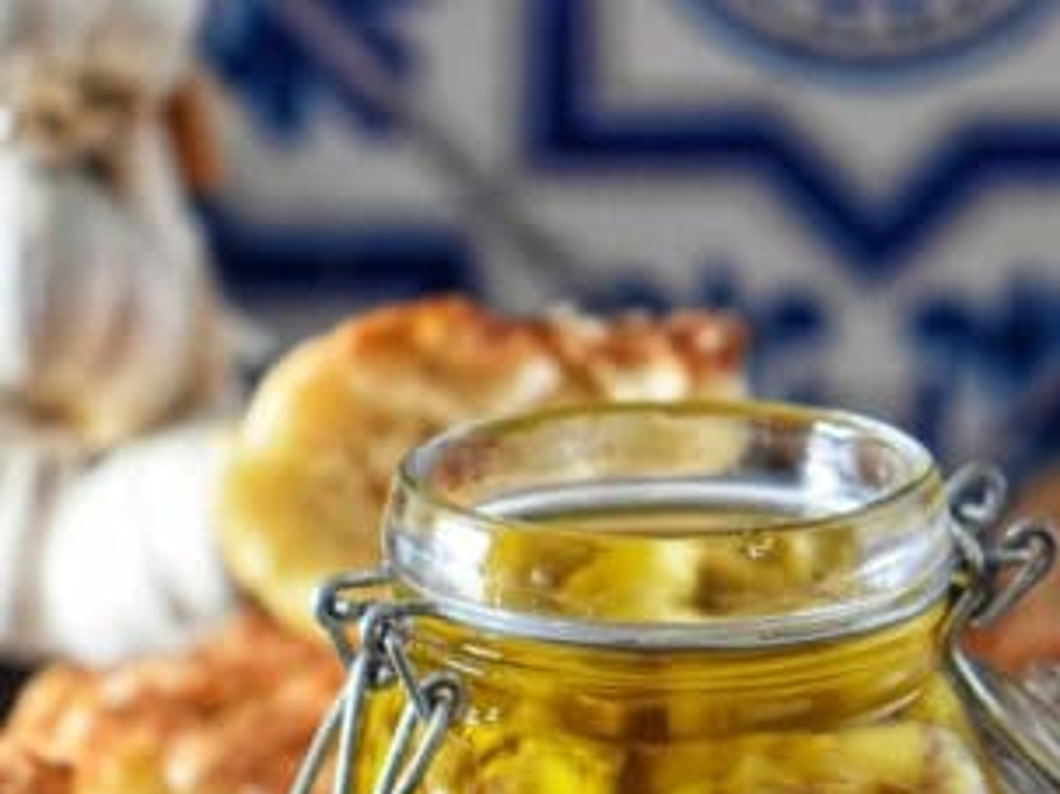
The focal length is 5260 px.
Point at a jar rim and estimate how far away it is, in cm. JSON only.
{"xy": [827, 505], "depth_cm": 76.1}
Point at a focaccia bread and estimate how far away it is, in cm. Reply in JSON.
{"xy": [418, 397], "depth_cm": 93.1}
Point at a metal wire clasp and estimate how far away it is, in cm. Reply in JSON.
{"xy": [341, 743], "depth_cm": 74.3}
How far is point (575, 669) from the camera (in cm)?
70.7
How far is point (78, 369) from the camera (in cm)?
100.4
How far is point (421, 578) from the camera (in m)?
0.720
